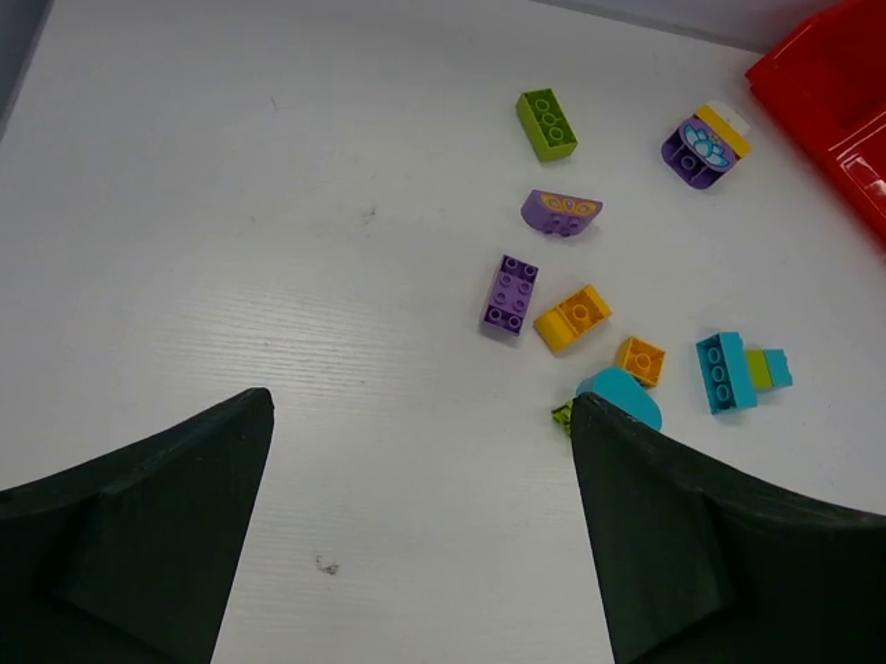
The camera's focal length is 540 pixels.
Could you tell me how far apart the purple lego at (515, 277) and the cyan lego at (721, 352) really are?

about 0.182 m

Measure longest side of the lime green lego at (540, 111).

about 0.069 m

the lime green lego at (540, 111), width

about 0.038 m

What size is the cyan lego at (721, 352) along its longest edge?

about 0.063 m

Does the purple lego at (515, 277) fit in 0.06 m of space side to side? (Y/N)

Y

To pick up the cyan lego at (721, 352), how wide is it across?

about 0.035 m

